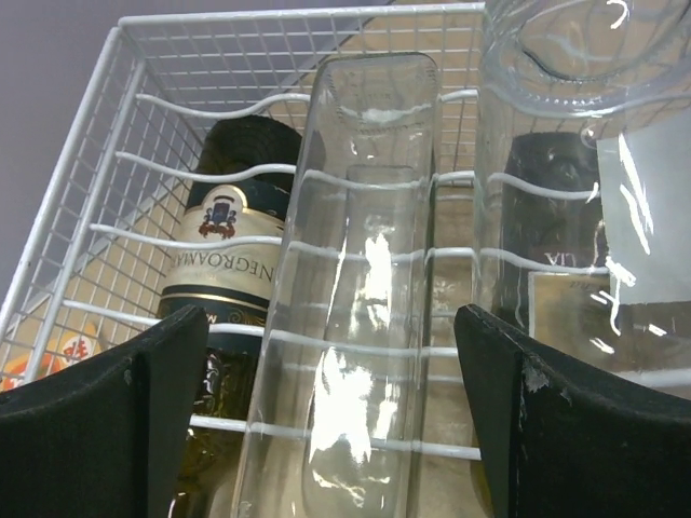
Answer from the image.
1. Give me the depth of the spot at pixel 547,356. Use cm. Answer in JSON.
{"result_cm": 10.0}
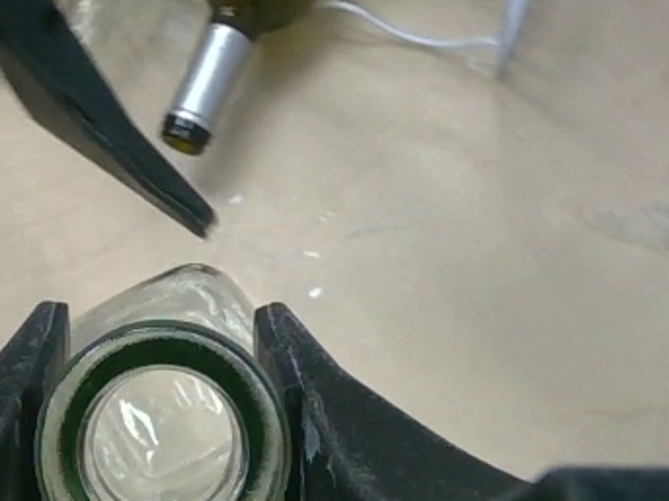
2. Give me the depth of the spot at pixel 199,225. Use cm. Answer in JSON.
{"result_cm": 26.3}
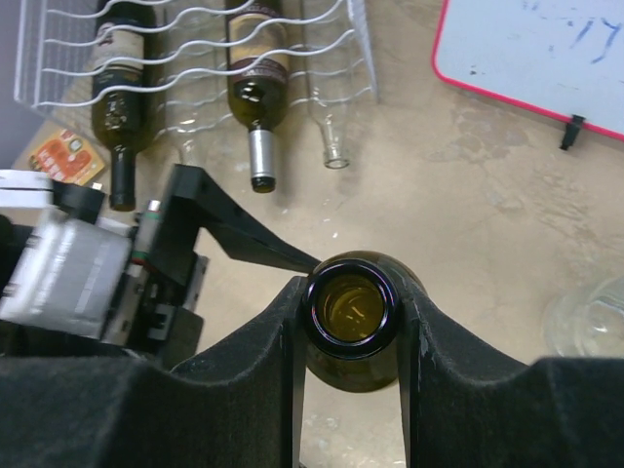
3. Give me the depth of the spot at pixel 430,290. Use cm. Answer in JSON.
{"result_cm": 45.5}
